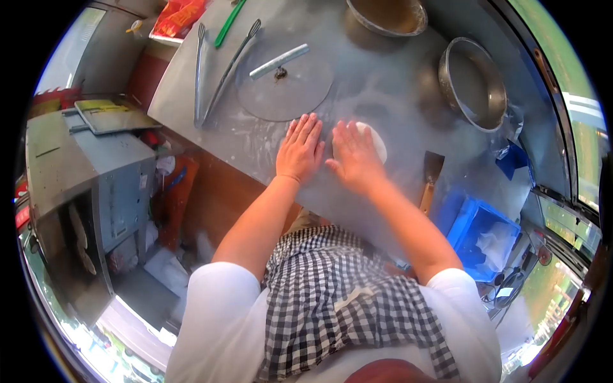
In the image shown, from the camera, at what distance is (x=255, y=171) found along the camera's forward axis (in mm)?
486

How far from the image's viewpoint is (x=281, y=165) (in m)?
0.448

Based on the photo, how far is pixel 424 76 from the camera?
406mm

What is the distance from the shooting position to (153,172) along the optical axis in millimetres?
798

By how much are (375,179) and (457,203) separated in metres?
0.365

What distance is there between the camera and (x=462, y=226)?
48.9 cm

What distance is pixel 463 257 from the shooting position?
604 mm

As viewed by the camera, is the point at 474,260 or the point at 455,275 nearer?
the point at 455,275

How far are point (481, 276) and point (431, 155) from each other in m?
0.667

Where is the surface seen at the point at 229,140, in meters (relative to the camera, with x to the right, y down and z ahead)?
(-0.221, -0.163, 0.460)

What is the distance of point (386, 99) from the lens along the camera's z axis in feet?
1.390

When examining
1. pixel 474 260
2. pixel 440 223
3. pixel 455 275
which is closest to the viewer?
pixel 455 275

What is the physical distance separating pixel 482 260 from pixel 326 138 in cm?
83.8

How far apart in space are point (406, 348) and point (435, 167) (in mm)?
491

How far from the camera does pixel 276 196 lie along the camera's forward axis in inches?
15.00

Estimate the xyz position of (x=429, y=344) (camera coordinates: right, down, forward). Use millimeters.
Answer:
(118, 146, 137)

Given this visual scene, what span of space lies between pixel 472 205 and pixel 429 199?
0.165 meters

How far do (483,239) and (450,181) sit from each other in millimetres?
373

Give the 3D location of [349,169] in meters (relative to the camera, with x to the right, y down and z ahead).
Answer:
(0.076, -0.072, 0.418)

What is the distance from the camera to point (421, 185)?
495 mm

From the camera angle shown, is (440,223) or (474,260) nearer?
(440,223)

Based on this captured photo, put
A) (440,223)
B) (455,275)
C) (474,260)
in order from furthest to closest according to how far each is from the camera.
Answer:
1. (474,260)
2. (440,223)
3. (455,275)
